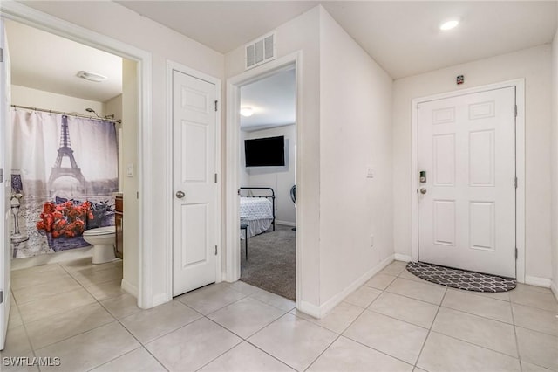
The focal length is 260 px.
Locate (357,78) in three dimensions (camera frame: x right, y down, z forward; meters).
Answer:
(0.75, -1.03, 2.51)

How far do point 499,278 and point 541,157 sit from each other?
1.27 metres

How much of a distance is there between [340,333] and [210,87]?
2363 millimetres

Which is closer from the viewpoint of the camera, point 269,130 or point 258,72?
point 258,72

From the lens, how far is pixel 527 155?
2596 millimetres

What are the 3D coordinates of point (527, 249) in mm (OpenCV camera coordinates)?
(2479, 632, 2609)

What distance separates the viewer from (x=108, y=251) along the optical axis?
3.39 m

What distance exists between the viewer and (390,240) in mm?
3283

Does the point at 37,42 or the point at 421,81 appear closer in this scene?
the point at 37,42

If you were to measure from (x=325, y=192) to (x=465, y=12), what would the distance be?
176cm

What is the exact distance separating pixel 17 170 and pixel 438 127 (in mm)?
5078

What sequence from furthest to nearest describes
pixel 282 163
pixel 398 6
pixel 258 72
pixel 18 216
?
pixel 282 163 > pixel 18 216 > pixel 258 72 > pixel 398 6

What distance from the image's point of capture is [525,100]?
2592 mm

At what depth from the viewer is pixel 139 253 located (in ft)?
6.97

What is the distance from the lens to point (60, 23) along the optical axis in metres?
1.66

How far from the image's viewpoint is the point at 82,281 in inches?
106

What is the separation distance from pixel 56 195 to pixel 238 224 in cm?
259

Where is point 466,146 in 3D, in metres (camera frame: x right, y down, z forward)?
(2.09, -0.44, 2.92)

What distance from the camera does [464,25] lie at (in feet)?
7.20

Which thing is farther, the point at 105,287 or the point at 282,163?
the point at 282,163

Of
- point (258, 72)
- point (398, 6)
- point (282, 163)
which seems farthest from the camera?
point (282, 163)

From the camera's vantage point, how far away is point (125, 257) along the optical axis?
2.53m

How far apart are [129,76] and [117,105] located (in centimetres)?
203
